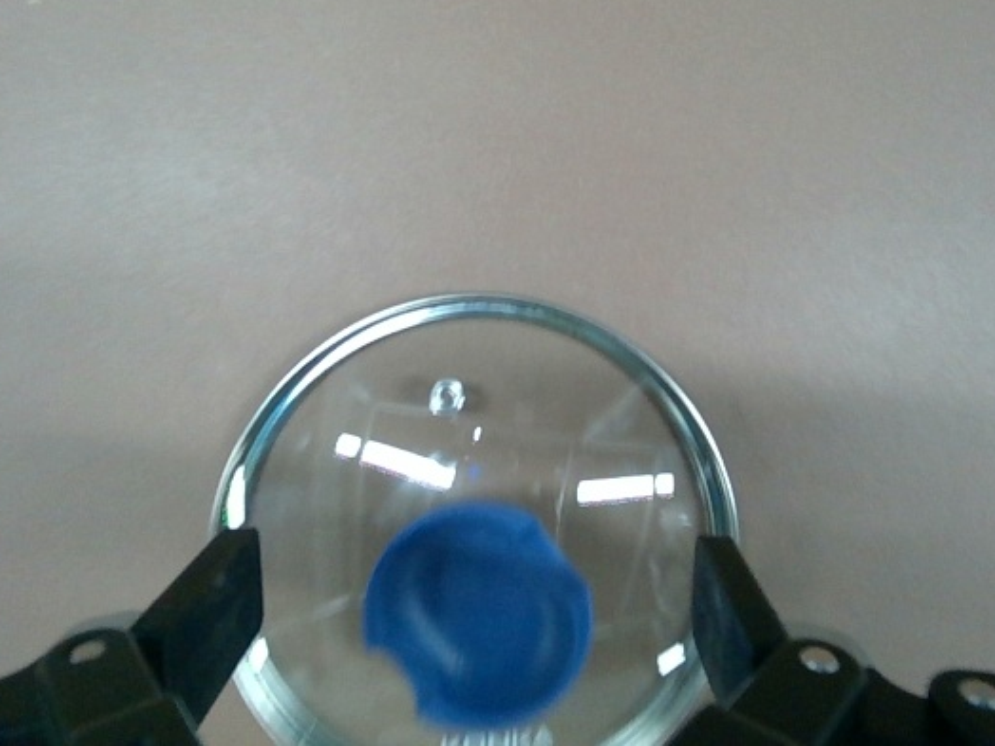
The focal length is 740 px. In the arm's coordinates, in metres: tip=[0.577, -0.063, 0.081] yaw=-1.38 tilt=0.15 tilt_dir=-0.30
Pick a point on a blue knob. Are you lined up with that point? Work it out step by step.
Blue knob: at (475, 612)
Where the gripper would land: (477, 541)
Error right in the image ≈ 0.000 m
Error up in the image ≈ -0.018 m
Image right, in the arm's axes = (cos(yaw), sin(yaw)) = (cos(-1.38), sin(-1.38)) = (0.190, -0.982)
Image up, in the arm's axes = (-sin(yaw), cos(yaw)) = (0.982, 0.190)
Move = error right × image right + error up × image up = 0.000 × (0.190, -0.982) + (-0.018) × (0.982, 0.190) = (-0.018, -0.003) m
Target = tip + move = (0.577, -0.063) + (-0.018, -0.003) = (0.559, -0.066) m
Length of the move = √((-0.018)² + (-0.003)²) = 0.018 m
Lined up (within 0.02 m)? 0.018 < 0.02, so yes
